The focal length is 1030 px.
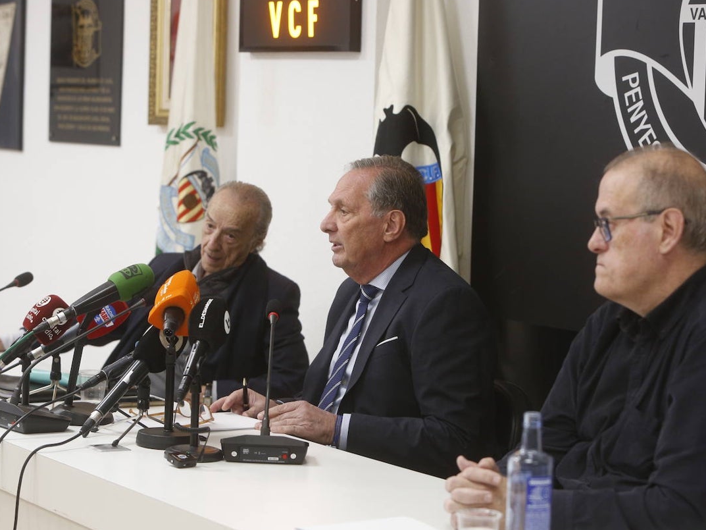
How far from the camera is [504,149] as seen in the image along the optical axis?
12.0 feet

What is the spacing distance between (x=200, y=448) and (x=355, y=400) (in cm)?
63

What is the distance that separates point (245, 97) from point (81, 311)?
204cm

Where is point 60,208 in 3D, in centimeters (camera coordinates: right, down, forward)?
(-167, -32, 589)

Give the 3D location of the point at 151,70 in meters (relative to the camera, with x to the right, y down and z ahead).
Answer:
(-0.99, -0.95, 5.07)

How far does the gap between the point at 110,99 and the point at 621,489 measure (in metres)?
4.04

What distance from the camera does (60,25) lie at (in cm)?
568

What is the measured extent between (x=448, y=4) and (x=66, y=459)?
2266 millimetres

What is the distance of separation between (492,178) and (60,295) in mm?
3011

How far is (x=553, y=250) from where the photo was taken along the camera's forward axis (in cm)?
351

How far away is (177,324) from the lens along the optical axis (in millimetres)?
2383

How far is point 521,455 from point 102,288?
4.36 ft

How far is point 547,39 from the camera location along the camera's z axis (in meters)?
3.53

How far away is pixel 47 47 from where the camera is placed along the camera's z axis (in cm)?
587

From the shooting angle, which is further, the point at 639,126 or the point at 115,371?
the point at 639,126

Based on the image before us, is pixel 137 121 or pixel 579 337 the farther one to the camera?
pixel 137 121

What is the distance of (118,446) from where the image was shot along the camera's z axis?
8.15 feet

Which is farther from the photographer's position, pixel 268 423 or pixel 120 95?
pixel 120 95

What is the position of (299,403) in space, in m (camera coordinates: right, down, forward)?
(-0.14, 0.36, 2.70)

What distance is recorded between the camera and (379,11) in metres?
3.86

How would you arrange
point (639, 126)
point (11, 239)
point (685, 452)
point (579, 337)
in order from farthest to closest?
point (11, 239)
point (639, 126)
point (579, 337)
point (685, 452)

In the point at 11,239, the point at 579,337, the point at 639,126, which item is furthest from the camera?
the point at 11,239

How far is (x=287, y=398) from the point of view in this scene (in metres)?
3.32
